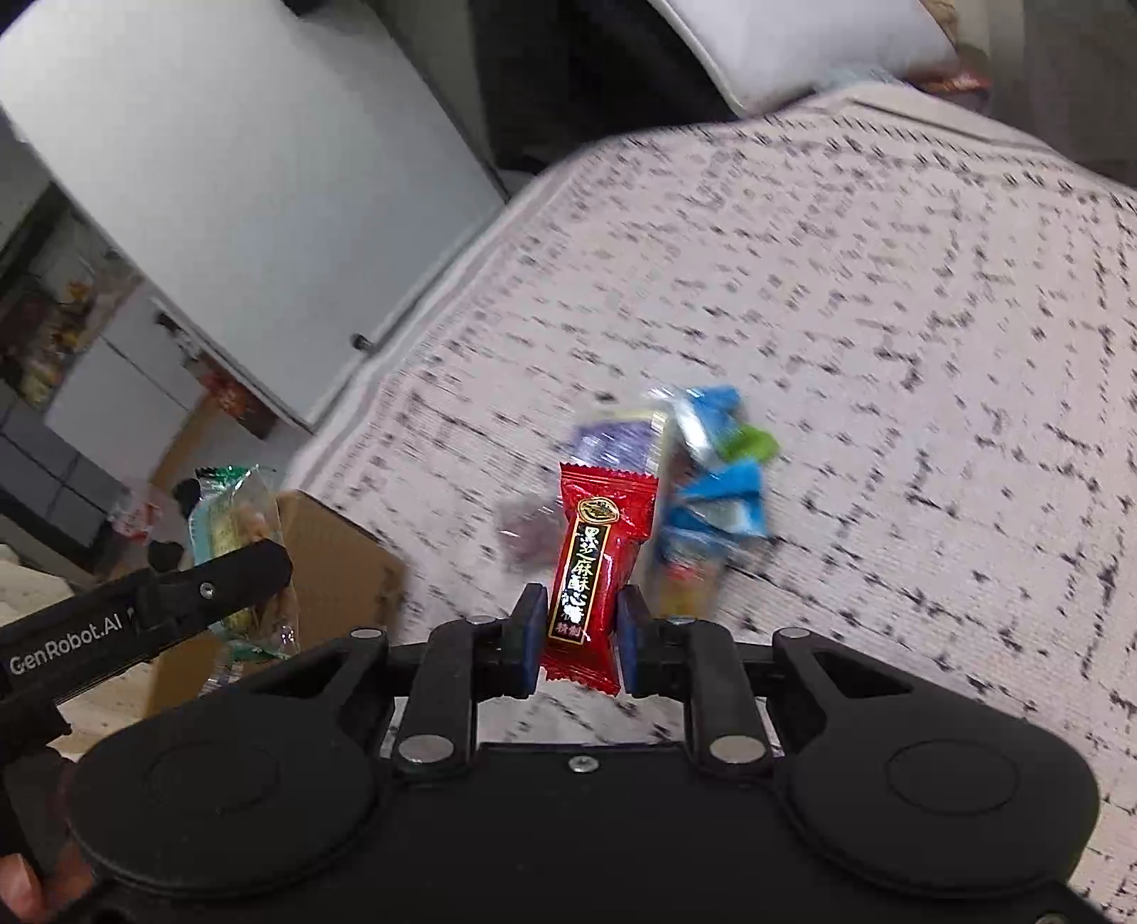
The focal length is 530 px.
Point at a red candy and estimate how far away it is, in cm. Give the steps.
Location: (594, 569)
Edges: (585, 684), (610, 467)
Apparent span = √((610 − 585)² + (684 − 467)²) = 218 px
Actual span ≈ 6.1 cm
Distance = focal length × actual span / apparent span = 530 × 6.1 / 218 = 14.8 cm
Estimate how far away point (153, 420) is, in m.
1.803
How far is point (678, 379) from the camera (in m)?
0.298
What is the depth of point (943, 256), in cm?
24.8
